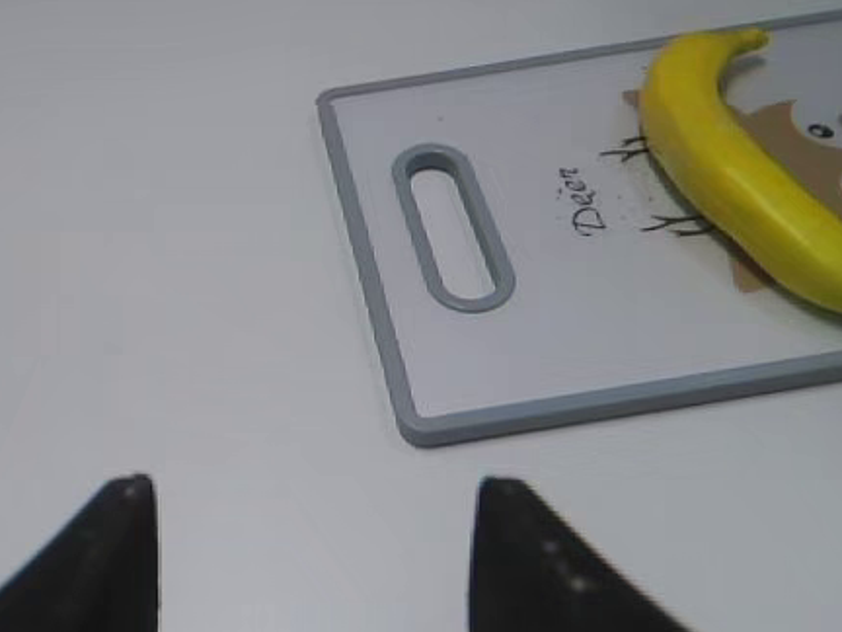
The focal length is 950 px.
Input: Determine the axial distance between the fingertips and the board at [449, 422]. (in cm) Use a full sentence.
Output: Measured along the approach axis, the fingertips are short of the board at [449, 422] by 24.0 centimetres.
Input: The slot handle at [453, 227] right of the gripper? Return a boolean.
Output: True
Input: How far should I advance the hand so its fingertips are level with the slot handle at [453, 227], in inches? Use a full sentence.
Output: In the pointing direction, the distance still to close between the jaws and the slot handle at [453, 227] is 13.5 inches.
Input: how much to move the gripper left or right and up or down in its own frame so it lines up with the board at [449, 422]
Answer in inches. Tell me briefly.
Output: The gripper should go 2.3 inches right and 4.3 inches down.
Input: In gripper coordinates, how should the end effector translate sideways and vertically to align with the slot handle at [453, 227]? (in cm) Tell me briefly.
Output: Move 7.2 centimetres right and 5.9 centimetres down.
